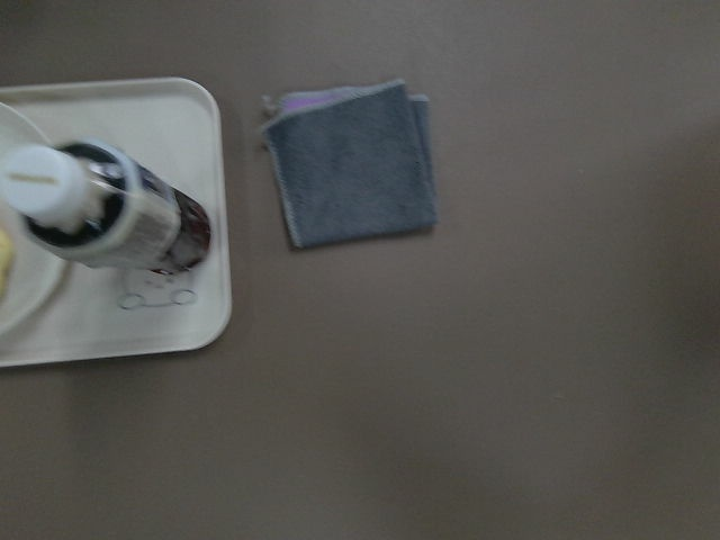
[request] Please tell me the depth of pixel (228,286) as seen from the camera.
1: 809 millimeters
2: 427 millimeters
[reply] 2
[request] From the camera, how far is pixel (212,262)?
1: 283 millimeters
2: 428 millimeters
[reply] 2
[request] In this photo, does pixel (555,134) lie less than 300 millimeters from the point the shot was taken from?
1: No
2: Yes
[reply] 1
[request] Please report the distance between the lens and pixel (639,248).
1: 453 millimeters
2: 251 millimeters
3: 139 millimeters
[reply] 1
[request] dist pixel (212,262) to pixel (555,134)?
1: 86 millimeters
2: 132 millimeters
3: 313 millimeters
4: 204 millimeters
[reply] 3
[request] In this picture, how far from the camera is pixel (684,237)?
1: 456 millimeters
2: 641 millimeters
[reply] 1
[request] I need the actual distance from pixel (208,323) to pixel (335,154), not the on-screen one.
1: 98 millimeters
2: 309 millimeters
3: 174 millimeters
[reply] 3
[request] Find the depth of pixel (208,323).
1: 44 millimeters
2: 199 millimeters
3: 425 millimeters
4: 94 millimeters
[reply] 3
